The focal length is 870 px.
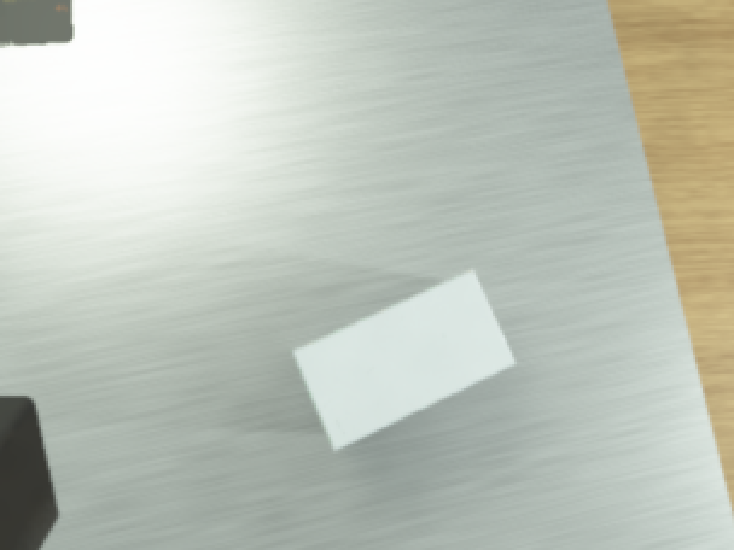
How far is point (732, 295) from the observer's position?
38.3 centimetres

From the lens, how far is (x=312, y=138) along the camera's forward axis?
1.236ft

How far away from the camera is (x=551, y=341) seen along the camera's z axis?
14.78 inches

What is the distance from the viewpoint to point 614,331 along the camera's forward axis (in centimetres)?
37.7

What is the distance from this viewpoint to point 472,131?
38.1 centimetres

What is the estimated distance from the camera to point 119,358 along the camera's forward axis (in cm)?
36.5

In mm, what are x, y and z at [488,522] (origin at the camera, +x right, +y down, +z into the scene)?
(51, 101, 368)

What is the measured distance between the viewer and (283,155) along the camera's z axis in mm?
375

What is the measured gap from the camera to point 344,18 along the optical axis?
1.252 ft

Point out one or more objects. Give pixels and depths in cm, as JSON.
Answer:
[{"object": "box", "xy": [402, 358], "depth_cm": 31.0}]
